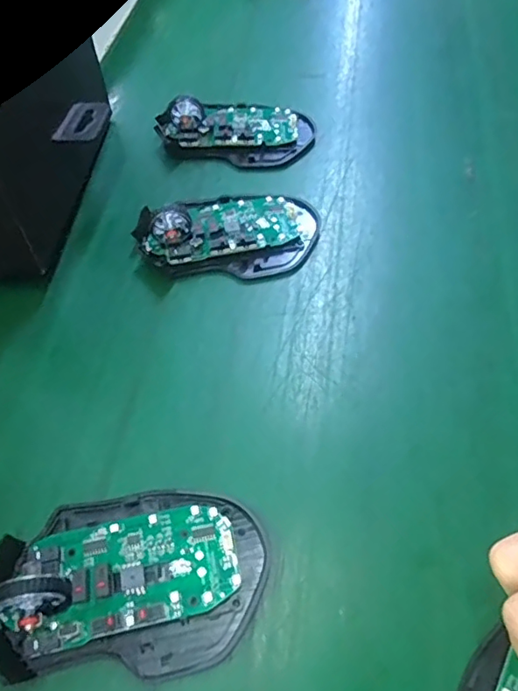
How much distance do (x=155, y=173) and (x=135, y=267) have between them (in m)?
0.101

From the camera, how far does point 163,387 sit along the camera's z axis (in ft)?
0.973

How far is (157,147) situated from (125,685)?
0.363 metres

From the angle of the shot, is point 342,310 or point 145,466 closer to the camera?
point 145,466

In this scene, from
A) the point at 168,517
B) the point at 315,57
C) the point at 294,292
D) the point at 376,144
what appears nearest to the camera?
the point at 168,517

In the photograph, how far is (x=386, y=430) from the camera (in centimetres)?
27.9

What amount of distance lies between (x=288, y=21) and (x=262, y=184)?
284mm

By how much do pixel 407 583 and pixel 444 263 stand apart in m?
0.197

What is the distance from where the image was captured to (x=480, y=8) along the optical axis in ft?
1.933

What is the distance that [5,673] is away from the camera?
20.8cm

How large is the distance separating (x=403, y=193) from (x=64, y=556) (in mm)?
311

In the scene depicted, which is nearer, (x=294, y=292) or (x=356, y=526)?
(x=356, y=526)

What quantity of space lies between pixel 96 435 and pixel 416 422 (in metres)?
0.167

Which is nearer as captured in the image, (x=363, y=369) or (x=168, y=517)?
(x=168, y=517)

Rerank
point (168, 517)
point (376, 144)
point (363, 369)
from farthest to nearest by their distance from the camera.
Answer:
point (376, 144) → point (363, 369) → point (168, 517)

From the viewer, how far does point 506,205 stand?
37.7cm

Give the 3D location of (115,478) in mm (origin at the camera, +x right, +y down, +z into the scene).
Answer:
(-70, 65, 263)

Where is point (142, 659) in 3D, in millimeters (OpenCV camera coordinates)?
(-47, 127, 218)

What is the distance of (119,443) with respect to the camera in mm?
275

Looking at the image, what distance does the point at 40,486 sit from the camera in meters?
0.261

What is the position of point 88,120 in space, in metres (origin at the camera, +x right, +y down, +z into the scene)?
(-0.110, -0.145, 0.348)

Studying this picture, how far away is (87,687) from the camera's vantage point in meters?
0.213

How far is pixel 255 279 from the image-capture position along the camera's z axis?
0.338m
